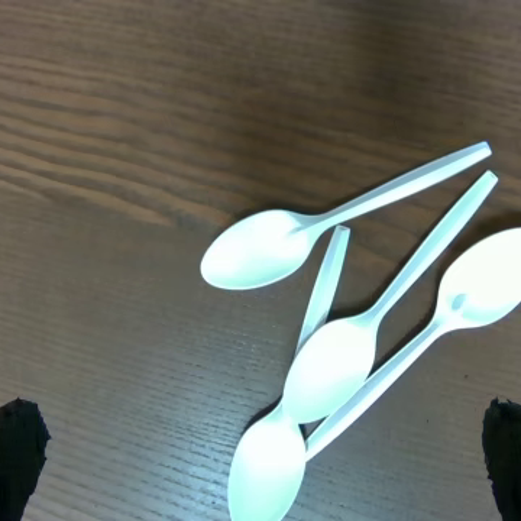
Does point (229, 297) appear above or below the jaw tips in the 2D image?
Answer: Above
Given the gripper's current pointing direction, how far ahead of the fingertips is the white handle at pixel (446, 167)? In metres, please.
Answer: Approximately 0.179 m
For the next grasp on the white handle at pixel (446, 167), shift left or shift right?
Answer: Right
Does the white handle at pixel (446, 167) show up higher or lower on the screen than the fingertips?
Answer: Higher
